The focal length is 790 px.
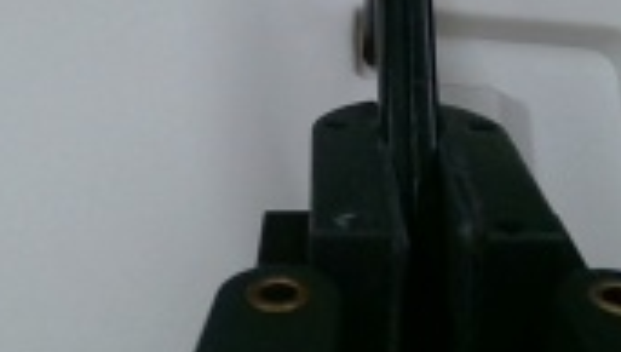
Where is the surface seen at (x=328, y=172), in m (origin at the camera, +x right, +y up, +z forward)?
(0.002, 0.001, 0.088)

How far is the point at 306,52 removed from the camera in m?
0.16

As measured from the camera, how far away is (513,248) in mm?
74

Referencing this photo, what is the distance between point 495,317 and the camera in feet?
0.25

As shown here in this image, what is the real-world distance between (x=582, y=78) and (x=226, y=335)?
4.88 inches

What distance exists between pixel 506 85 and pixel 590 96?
0.060 ft

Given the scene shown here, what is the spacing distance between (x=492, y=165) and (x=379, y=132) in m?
0.02

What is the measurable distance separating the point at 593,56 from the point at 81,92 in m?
0.11

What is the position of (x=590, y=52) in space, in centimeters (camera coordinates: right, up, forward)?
(6.1, 2.7, 16.8)

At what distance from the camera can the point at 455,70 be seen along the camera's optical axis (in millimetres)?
164

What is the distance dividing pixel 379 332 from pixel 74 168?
0.07 meters

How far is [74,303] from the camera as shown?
11.5 cm

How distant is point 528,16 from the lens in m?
0.16

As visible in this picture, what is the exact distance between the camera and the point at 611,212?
0.498ft

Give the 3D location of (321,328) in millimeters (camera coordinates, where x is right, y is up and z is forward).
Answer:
(1, -13, 67)

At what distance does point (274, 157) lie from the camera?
142 mm

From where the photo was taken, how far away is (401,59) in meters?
0.11
